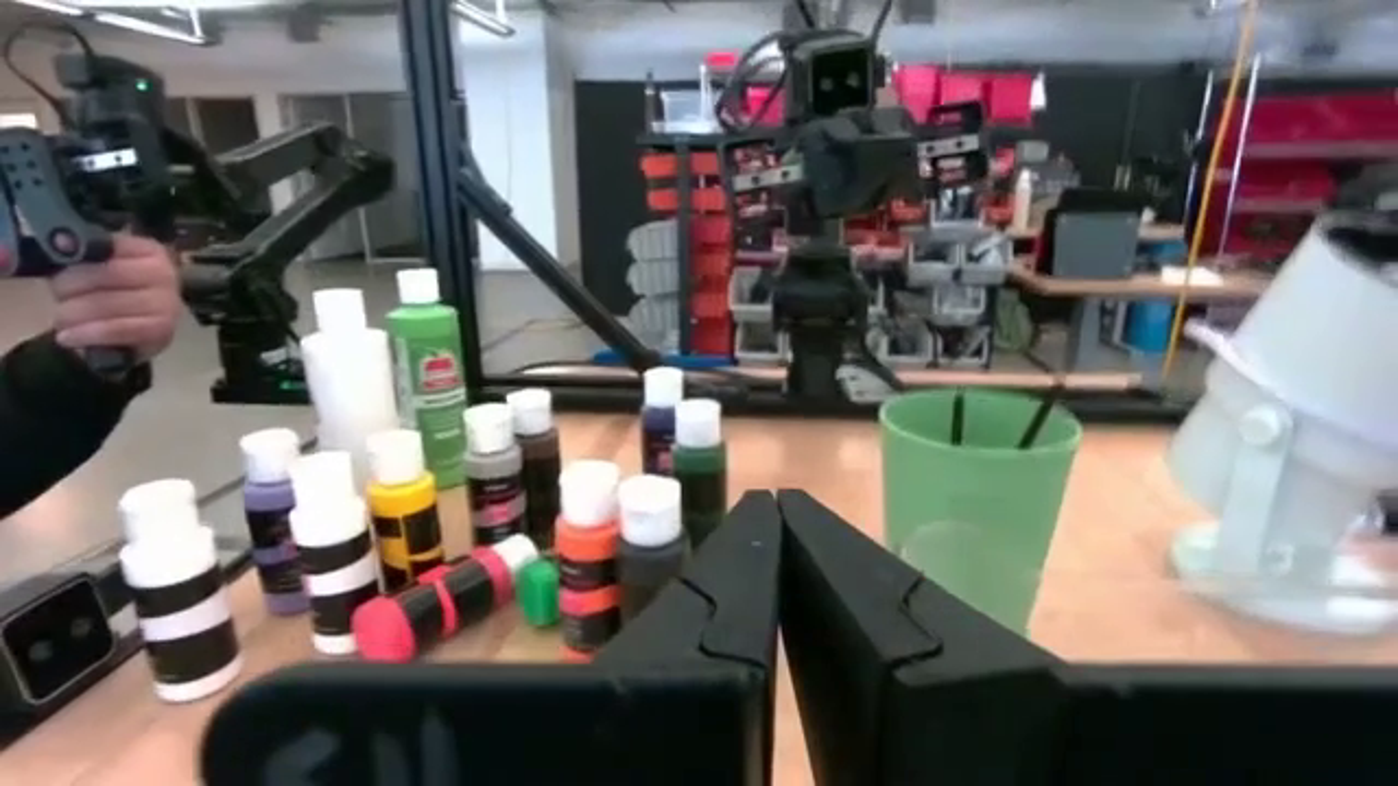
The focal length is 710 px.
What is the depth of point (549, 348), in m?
3.479
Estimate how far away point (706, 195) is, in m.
2.086
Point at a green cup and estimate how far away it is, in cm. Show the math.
Position in the image: (973, 492)
Opposite edges: (883, 474), (1055, 523)
Apparent size = √((1055 - 883)² + (523 - 474)²) = 179 px
Real size ≈ 7.2 cm
Depth = focal length × real size / apparent size = 710 × 7.2 / 179 = 28.6 cm
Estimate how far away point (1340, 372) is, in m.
0.322
